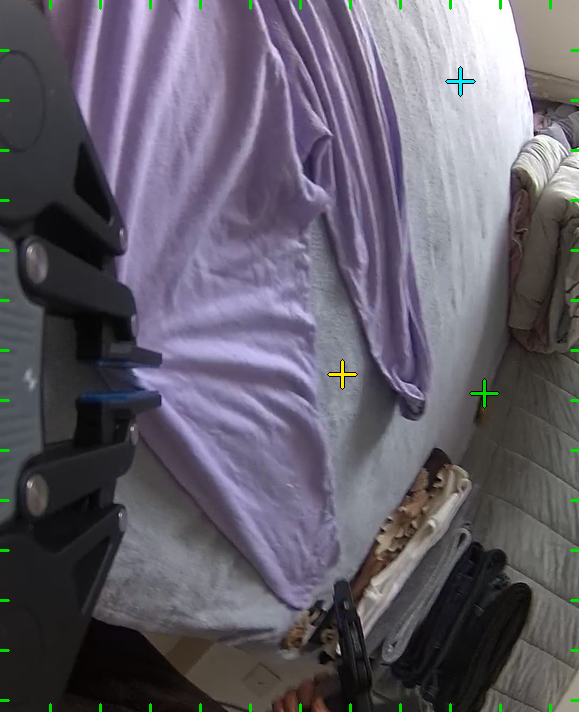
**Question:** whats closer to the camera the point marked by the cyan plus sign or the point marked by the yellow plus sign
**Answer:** point marked by the yellow plus sign

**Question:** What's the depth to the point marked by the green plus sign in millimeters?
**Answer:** 974

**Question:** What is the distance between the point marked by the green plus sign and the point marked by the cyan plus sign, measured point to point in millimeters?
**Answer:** 775

